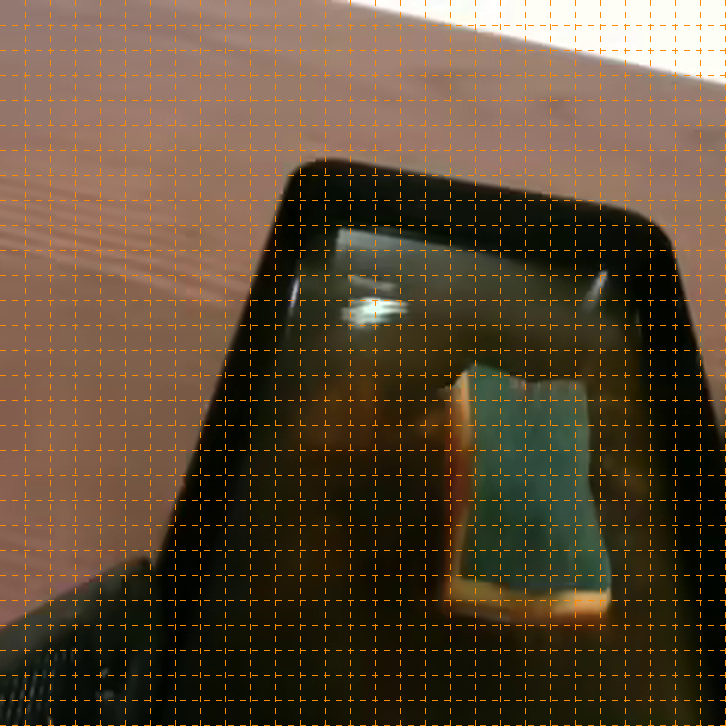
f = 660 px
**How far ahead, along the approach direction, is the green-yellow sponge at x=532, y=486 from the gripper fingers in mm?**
122 mm

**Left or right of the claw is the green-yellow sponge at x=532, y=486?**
Right

